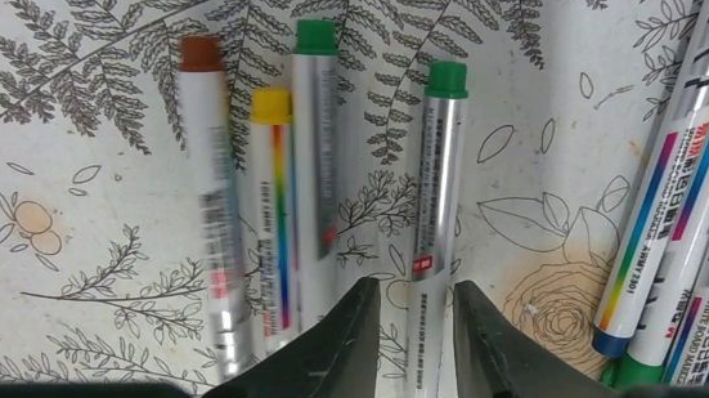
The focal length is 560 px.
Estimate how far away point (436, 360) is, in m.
0.162
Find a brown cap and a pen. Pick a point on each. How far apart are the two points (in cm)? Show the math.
Brown cap: pixel (200, 53), depth ≈ 13.1 cm
Pen: pixel (708, 85), depth ≈ 12.6 cm
Difference in the image plane ≈ 11.8 cm
Depth difference = 13.1 − 12.6 = 0.5 cm
Distance = √(difference in the image plane² + depth difference²) = √(11.8² + 0.5²) = 11.8 cm
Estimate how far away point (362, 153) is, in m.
0.144
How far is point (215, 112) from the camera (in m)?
0.137
